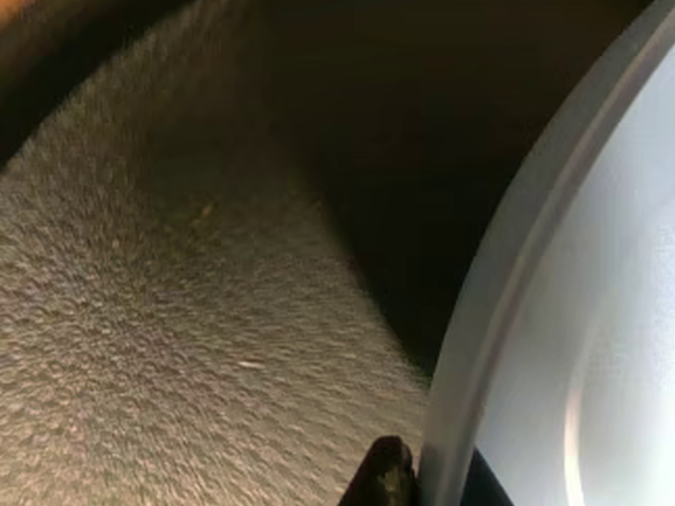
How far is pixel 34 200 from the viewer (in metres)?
0.165

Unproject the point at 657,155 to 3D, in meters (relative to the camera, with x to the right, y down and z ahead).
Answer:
(0.054, -0.016, 0.108)

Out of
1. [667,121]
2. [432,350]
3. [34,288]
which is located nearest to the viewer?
[667,121]

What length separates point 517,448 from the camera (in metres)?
0.112

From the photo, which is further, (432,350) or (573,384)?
(432,350)

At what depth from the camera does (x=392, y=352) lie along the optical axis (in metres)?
0.187

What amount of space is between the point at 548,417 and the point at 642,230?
36 mm

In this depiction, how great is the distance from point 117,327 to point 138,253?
0.060 feet

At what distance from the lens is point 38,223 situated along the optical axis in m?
0.165

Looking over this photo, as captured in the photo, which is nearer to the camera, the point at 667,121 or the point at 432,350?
the point at 667,121

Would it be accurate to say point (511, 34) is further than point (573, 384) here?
Yes

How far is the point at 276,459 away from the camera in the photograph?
17.9cm

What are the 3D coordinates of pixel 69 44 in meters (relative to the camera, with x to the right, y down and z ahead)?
(-0.058, -0.046, 0.156)

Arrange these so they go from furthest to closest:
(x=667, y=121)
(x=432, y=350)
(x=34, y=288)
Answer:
(x=432, y=350) → (x=34, y=288) → (x=667, y=121)

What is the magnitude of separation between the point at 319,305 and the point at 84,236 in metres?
0.059

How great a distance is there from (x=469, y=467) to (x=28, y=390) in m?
0.121

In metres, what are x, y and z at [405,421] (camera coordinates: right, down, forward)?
(0.019, 0.047, 0.188)

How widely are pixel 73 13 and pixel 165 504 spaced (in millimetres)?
116

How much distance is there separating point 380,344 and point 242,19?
92 mm

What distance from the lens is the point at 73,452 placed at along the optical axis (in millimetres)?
168

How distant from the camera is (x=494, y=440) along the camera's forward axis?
11.0 cm

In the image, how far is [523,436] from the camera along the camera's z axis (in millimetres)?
112

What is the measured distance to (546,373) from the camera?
112 mm
